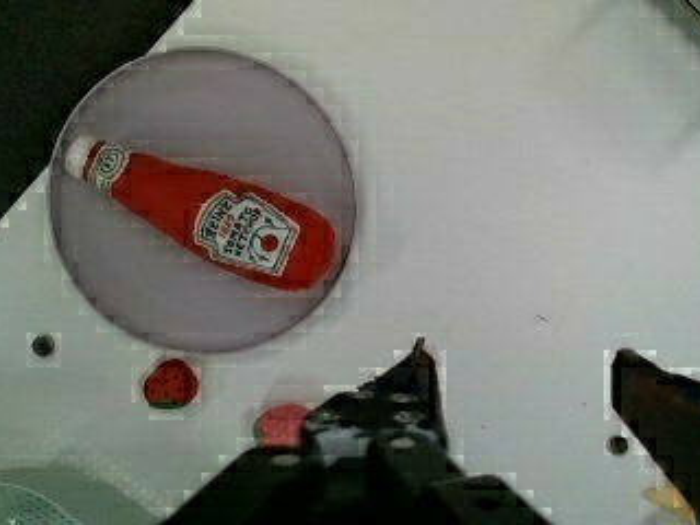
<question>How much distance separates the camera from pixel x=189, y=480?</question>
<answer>58.8cm.</answer>
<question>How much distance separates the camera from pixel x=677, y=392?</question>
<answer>13.3cm.</answer>
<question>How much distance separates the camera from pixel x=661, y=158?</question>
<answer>56.9cm.</answer>
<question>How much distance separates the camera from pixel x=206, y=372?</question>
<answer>58.9cm.</answer>
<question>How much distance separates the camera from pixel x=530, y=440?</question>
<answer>57.2cm.</answer>
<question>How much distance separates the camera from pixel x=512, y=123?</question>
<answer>57.5cm.</answer>
